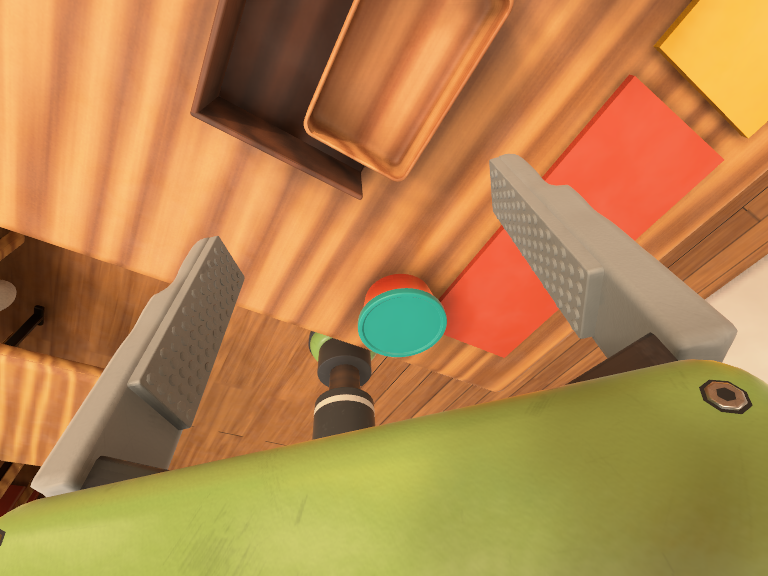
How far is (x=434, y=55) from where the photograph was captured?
0.295 metres

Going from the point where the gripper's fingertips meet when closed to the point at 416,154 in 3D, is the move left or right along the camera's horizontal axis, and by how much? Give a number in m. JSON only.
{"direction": "right", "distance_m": 0.038}

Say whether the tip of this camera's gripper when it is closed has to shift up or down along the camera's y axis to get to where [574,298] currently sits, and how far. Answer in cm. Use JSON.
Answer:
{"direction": "down", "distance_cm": 2.8}

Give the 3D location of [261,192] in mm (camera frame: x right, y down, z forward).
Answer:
(-122, -95, 365)

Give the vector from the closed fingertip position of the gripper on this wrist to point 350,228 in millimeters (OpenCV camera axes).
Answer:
(-26, -39, 254)

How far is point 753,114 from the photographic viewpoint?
1.135ft

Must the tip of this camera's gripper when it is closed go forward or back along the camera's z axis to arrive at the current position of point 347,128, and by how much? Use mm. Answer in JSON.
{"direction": "forward", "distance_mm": 180}

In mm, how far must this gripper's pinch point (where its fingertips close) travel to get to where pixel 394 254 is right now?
281

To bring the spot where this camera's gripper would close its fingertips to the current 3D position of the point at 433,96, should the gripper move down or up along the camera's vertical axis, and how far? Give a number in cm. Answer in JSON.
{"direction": "up", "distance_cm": 13.8}

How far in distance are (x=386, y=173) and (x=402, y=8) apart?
0.118m

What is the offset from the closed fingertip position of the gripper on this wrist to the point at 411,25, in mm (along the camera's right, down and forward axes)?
(32, -176, 138)

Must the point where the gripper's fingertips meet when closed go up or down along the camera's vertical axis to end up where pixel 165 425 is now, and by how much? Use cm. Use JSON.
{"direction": "down", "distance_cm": 6.1}

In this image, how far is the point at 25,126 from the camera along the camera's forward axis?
0.312 metres

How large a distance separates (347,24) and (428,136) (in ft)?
0.316

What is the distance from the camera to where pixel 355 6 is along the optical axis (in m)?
0.242

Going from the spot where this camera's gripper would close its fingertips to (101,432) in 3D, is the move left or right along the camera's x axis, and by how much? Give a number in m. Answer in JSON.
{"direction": "left", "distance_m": 0.050}

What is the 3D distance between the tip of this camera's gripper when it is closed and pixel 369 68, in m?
0.216

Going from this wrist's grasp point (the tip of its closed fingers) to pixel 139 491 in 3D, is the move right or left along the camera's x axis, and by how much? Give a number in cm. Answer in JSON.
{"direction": "left", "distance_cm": 2.3}

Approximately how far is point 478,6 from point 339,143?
145 millimetres

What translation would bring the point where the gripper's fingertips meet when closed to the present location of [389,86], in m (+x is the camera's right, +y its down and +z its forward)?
(0.015, -0.143, 0.162)
